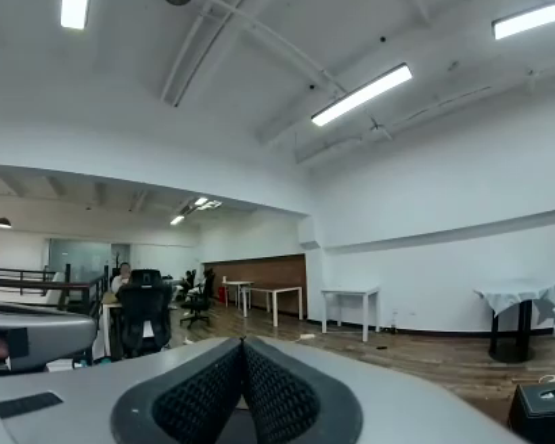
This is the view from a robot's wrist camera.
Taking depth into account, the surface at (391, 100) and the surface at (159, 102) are 358 cm apart.
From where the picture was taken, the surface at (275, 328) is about 387 cm away.
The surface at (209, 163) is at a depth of 295 cm.
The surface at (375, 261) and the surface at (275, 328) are 232 cm apart.
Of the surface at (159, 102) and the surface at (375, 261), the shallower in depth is the surface at (159, 102).
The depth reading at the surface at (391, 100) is 293 cm.
